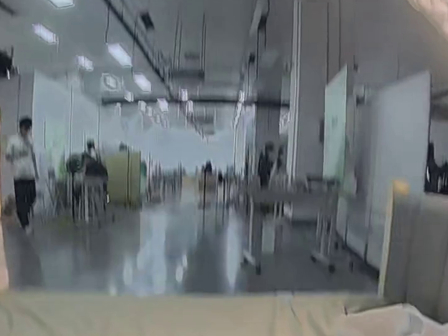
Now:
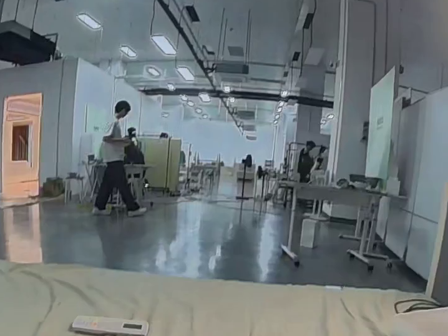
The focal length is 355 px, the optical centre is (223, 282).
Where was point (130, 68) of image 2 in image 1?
[87, 79]
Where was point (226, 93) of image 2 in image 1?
[184, 100]
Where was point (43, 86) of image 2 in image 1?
[1, 102]
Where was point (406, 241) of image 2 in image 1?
[366, 239]
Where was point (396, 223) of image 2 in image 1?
[355, 221]
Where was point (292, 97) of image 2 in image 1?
[250, 101]
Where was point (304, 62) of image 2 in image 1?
[260, 64]
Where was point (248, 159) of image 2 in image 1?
[208, 166]
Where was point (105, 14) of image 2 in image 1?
[60, 26]
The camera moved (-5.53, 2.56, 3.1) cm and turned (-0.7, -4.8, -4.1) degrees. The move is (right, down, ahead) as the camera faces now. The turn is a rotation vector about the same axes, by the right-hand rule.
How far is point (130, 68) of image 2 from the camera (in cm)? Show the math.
Match in image 1: (87, 79)
Lens distortion: too large to triangulate
Estimated depth ≈ 671.6 cm
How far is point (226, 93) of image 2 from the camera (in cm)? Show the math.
Match in image 1: (184, 100)
Lens distortion: too large to triangulate
Estimated depth ≈ 649.6 cm
